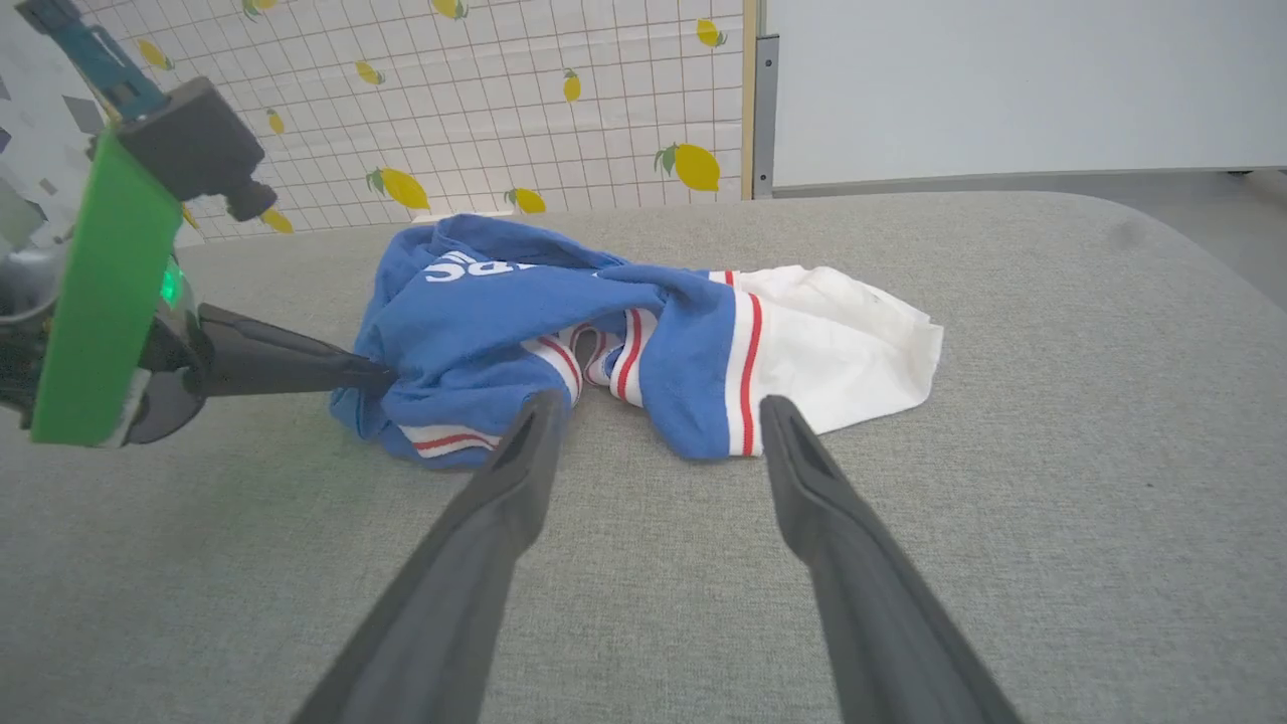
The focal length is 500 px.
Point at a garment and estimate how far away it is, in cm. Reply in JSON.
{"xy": [603, 321], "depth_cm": 25.5}
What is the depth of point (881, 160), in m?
0.95
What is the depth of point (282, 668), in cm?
19.7
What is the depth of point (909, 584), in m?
0.07
